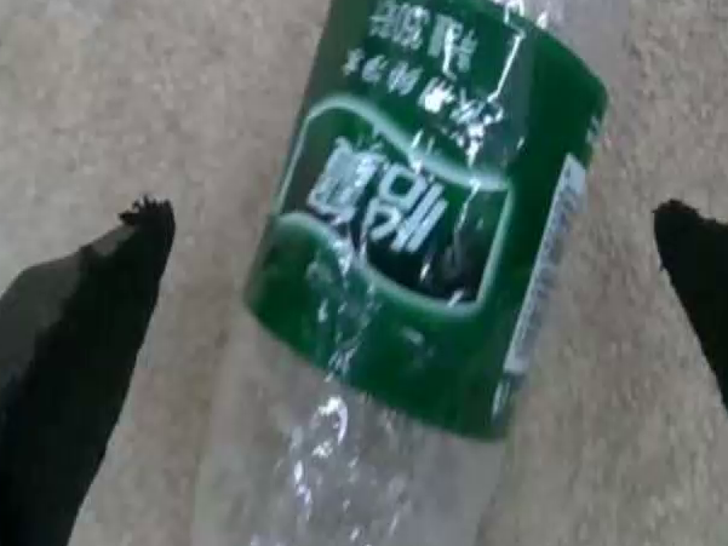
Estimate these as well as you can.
[request] Measure the width of the green label at <405, 269> from the image. (Unit: centimeters) A rough figure will do. Write numbers in words.
[reply] five centimetres
[request] distance camera the green label at <405, 269>
(Unit: centimeters) A rough figure will do. Write numbers in words.
[reply] nine centimetres
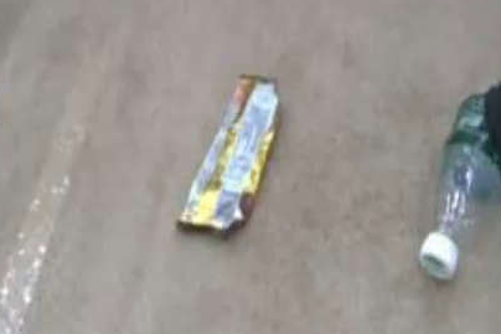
[request] Measure the width of the gold foil wrapper at <221, 198> from the image. (Unit: centimeters) A rough figure will do. Write numbers in words.
[reply] seven centimetres
[request] distance camera the gold foil wrapper at <221, 198>
(Unit: centimeters) A rough figure will do. Write numbers in words.
[reply] sixty-six centimetres
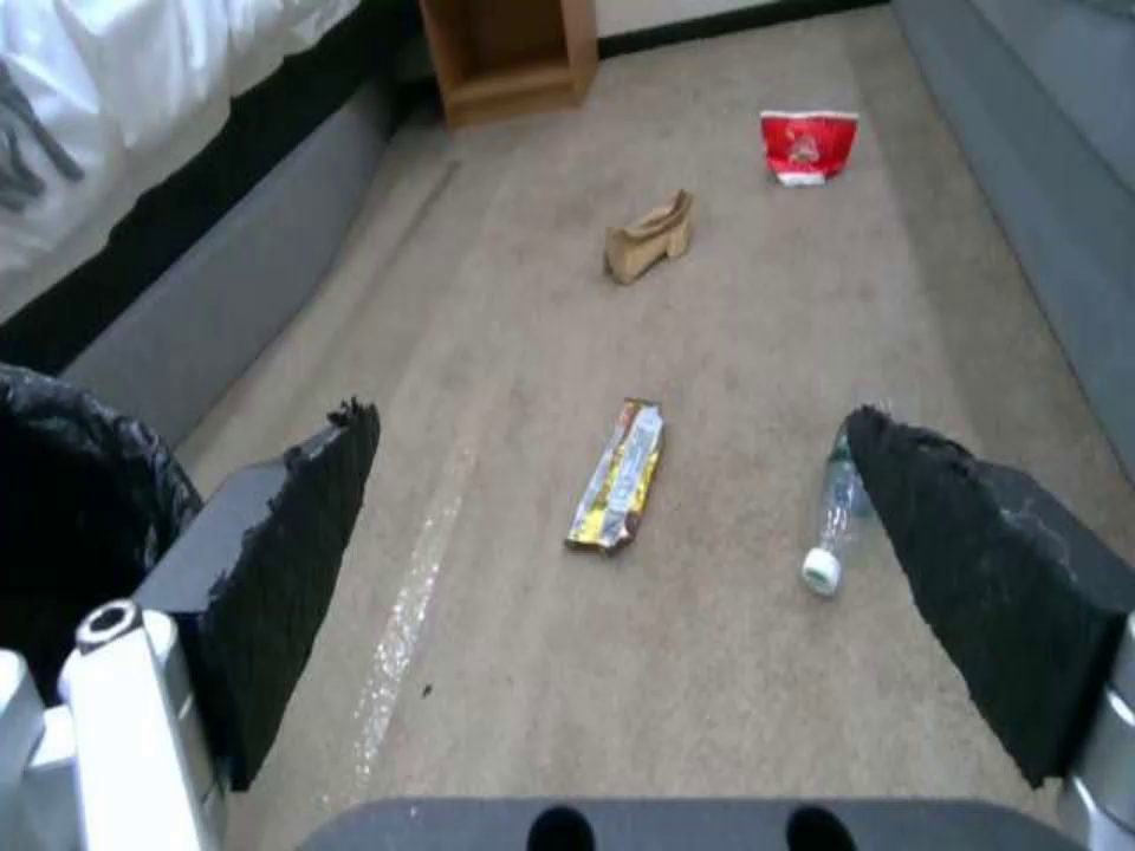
[request] distance camera the red packet at <805, 143>
(Unit: centimeters) A rough figure will do. Write numbers in words.
[reply] one hundred three centimetres
